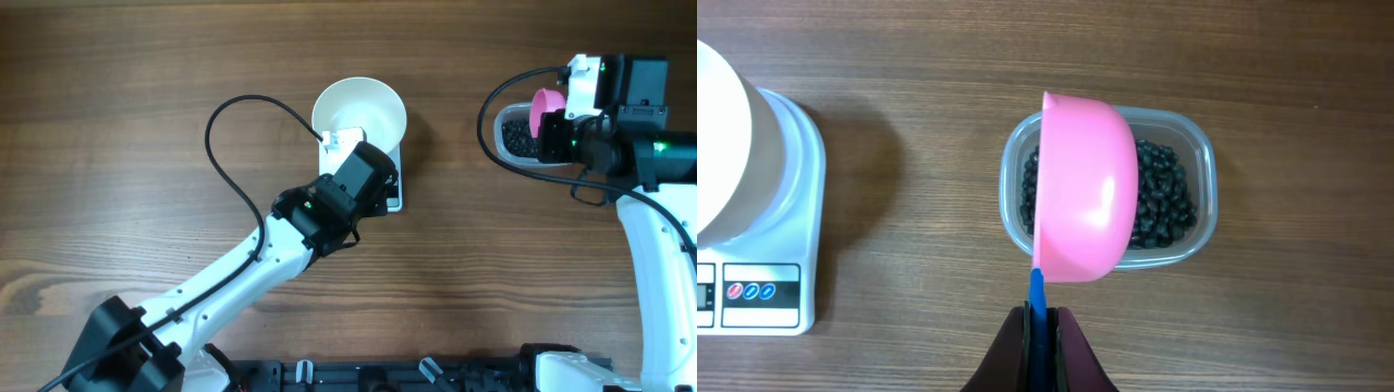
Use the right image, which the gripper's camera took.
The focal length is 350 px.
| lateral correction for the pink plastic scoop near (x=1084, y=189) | right |
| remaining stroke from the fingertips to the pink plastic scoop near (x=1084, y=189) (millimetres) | 25 |
